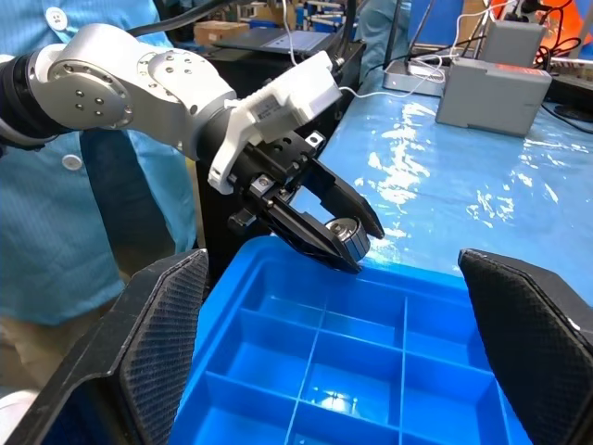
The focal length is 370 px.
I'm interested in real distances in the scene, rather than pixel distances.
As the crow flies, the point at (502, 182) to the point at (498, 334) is 20.7 inches.
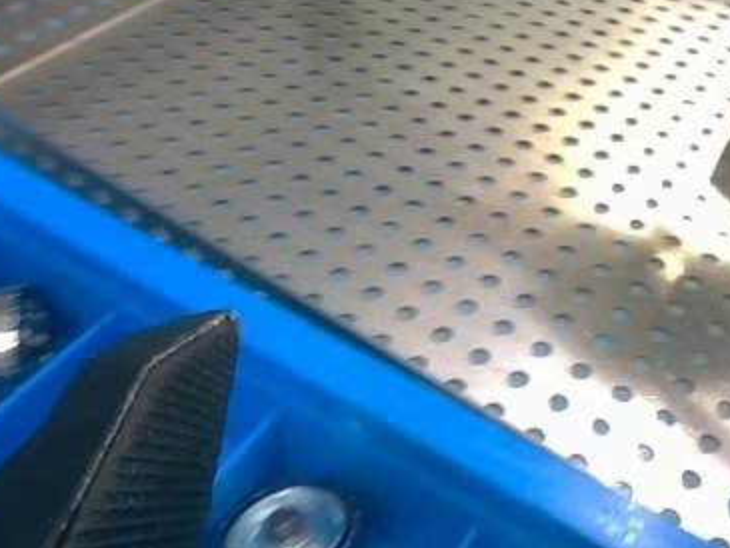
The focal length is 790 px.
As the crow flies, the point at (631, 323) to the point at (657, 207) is 2.6 inches.
